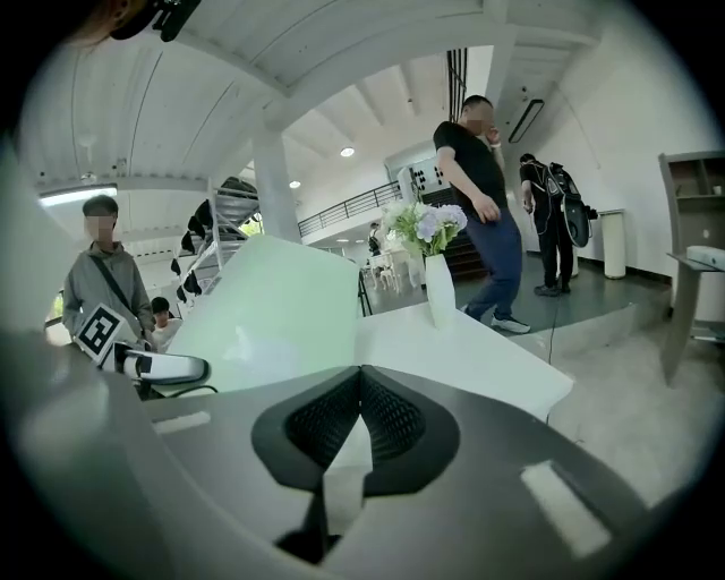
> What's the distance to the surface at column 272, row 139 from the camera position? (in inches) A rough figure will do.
55 inches
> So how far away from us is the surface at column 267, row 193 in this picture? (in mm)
1355 millimeters
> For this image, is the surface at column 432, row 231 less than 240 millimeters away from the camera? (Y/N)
N
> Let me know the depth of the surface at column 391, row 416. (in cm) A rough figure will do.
7 centimeters
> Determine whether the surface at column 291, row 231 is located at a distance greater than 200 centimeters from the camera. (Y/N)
N
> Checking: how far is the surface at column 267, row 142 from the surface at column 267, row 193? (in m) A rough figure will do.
0.67 meters
